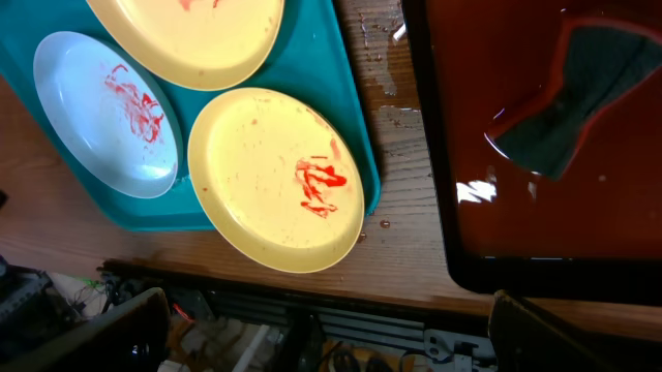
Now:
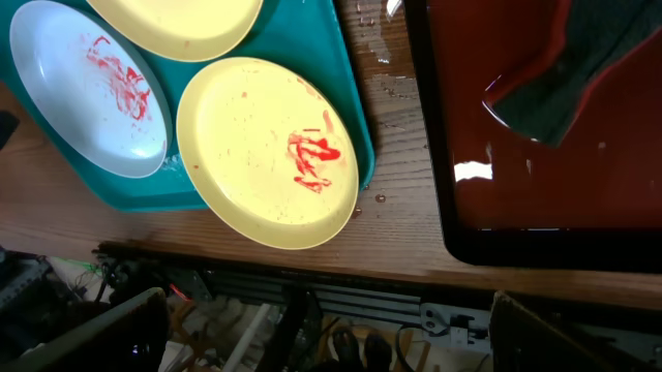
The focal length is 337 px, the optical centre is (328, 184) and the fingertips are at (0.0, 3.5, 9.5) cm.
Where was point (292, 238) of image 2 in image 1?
[297, 261]
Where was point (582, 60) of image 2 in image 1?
[580, 100]
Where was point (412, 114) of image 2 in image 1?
[416, 144]
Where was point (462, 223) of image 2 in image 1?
[465, 249]
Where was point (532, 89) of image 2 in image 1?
[532, 125]
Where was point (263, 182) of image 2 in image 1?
[270, 206]
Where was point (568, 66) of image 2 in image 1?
[566, 105]
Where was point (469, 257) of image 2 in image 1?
[472, 284]
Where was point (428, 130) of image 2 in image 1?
[432, 159]
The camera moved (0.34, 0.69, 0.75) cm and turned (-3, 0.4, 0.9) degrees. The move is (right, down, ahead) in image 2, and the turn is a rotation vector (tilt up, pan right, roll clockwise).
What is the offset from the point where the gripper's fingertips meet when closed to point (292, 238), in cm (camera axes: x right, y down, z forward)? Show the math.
Match in image 1: (297, 261)
Lens distortion: small
Without the rotation = (297, 261) rotated by (3, -0.4, -0.9) degrees = (296, 243)
Parallax in y = 243 - 238 = 5 px, too small to triangulate
Depth by eye ≈ 35.0 cm
Right of the camera = (x - centre x) · depth / focal length = (292 - 328) · 35.0 / 337 = -3.7 cm
Down from the camera = (y - centre y) · depth / focal length = (238 - 184) · 35.0 / 337 = 5.6 cm
Offset = (right, down, depth) - fingertips = (-3.7, 5.6, 35.0) - (0.0, 3.5, 9.5) = (-3.7, 2.1, 25.5) cm
Would closing now pinch that exact spot? no
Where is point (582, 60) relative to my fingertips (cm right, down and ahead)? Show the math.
Match in image 1: (580, 100)
Lens distortion: small, but the parallax is too slight for a reliable depth
Depth by eye ≈ 18.0 cm
Right of the camera ≈ 13.8 cm
Down from the camera ≈ -6.7 cm
Offset = (right, down, depth) - fingertips = (13.8, -6.7, 18.0) - (0.0, 3.5, 9.5) = (13.8, -10.2, 8.5) cm
Would closing now pinch that exact spot? no
